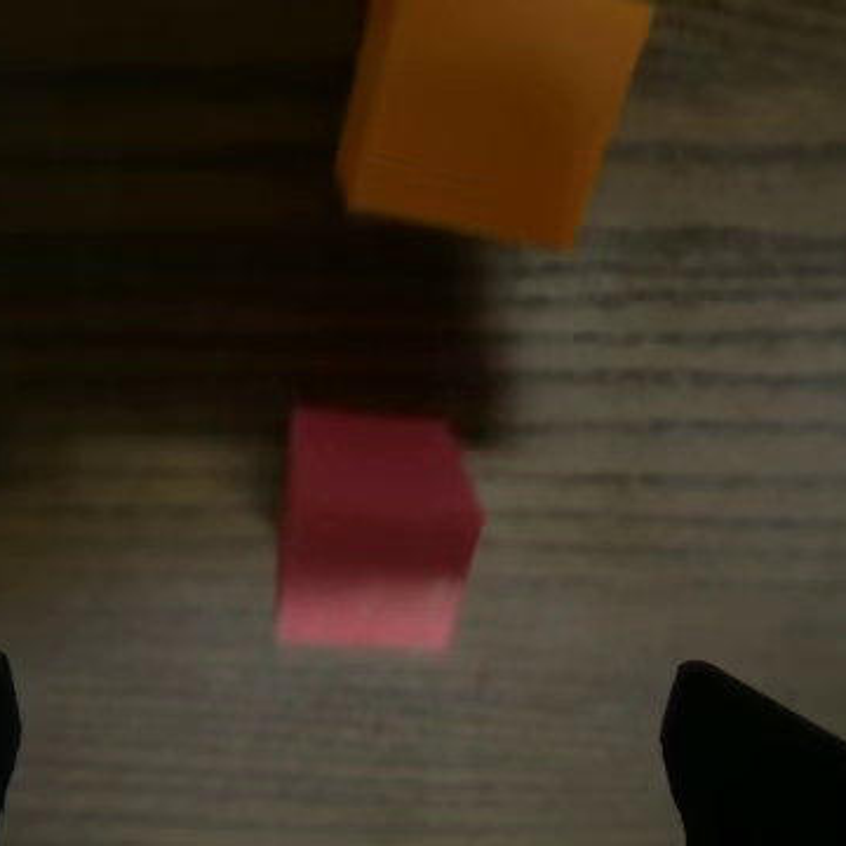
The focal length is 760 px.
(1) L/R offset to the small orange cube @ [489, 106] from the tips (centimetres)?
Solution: 1.5 centimetres right
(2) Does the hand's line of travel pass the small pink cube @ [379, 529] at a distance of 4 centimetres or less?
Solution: yep
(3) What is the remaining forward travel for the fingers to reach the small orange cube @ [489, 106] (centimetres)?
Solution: 1.5 centimetres
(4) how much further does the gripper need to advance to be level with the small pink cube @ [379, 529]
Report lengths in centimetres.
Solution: 1.3 centimetres
